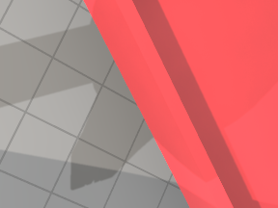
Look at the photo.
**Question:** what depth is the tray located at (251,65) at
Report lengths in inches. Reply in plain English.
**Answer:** Measured from the camera, the tray located at (251,65) is 9.2 in away.

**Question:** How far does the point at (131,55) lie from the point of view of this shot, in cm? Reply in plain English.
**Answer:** Measured from the camera, the point at (131,55) is 18.0 cm away.

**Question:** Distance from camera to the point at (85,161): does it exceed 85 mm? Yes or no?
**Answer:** Yes.

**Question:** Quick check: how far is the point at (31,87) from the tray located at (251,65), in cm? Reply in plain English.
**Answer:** The actual distance between the point at (31,87) and the tray located at (251,65) is close to 12.2 cm.

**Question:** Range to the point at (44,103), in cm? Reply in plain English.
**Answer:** The point at (44,103) lies at roughly 18.2 cm from the camera.

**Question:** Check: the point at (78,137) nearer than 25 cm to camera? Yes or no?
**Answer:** Yes.

